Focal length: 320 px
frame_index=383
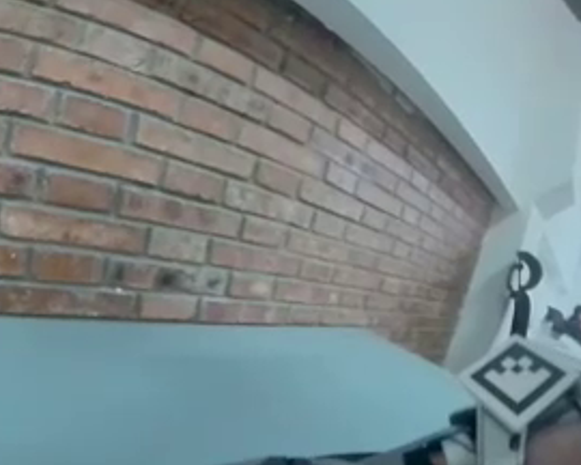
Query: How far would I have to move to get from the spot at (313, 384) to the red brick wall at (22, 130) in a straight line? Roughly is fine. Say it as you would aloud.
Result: five hundred ninety-four millimetres
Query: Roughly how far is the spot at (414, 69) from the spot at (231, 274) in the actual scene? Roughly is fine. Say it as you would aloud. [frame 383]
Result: six hundred millimetres
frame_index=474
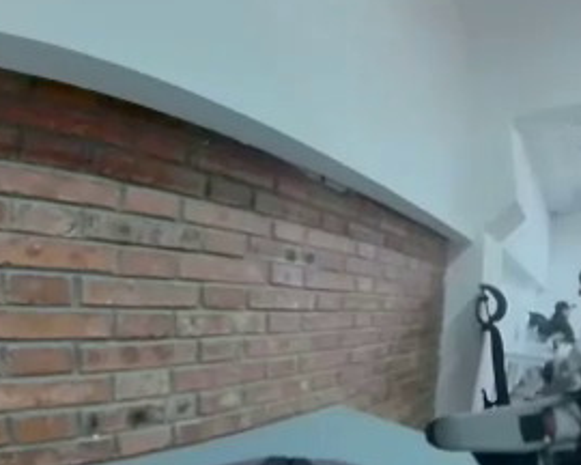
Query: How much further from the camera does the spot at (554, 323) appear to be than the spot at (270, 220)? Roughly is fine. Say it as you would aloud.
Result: two thousand one hundred thirty-six millimetres
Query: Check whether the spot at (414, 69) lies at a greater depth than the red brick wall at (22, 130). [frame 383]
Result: yes
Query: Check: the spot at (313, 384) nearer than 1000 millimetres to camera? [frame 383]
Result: yes
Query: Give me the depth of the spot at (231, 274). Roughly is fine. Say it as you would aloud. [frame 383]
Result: six hundred thirty-seven millimetres
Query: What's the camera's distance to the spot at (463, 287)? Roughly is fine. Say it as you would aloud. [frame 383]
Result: one thousand four hundred sixty-two millimetres
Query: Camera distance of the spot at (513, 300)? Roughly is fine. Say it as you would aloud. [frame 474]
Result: three thousand one hundred fifty-five millimetres
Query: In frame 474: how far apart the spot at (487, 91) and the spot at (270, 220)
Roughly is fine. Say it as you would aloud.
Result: one thousand six hundred sixty-three millimetres
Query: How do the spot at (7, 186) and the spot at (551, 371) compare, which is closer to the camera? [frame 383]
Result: the spot at (551, 371)
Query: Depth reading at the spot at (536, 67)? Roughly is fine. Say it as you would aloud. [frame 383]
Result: one thousand three hundred twenty-four millimetres
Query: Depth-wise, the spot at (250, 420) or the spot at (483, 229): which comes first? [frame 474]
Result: the spot at (250, 420)
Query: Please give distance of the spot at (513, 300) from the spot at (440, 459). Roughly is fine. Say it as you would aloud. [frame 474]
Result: three thousand three hundred fifty-seven millimetres
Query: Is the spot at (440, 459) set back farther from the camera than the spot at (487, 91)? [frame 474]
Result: no
